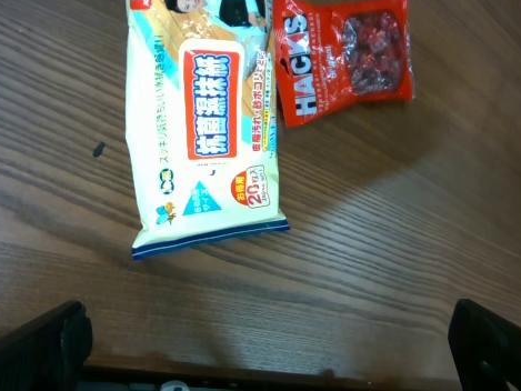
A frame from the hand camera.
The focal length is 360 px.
The lateral shift required before the jaws line up with the packet at (x=201, y=129) is 0.053 m to the left.
